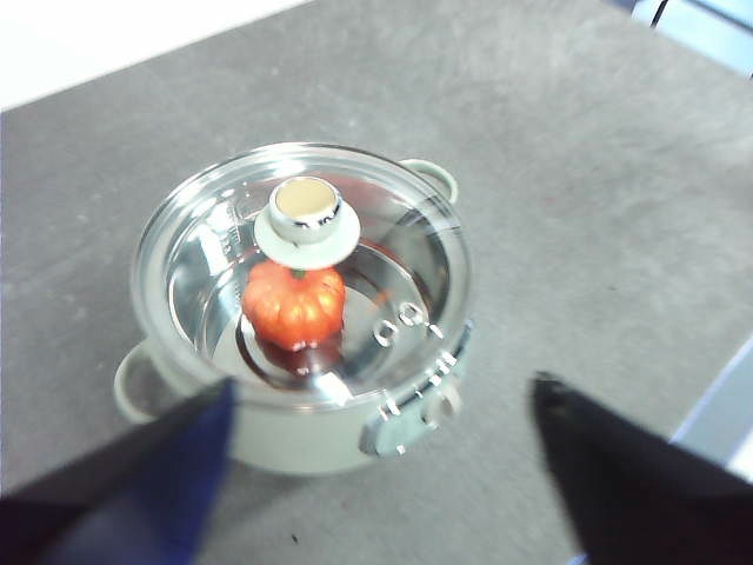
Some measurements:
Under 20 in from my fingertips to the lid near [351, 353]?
Yes.
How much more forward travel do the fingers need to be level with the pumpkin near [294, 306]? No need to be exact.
25 cm.
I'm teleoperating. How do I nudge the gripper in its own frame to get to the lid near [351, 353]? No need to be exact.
3 cm to the left, 15 cm down, 31 cm forward.
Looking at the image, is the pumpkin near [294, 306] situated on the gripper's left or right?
Left.
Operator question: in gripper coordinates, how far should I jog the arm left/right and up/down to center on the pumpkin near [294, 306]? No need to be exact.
7 cm to the left, 8 cm down.
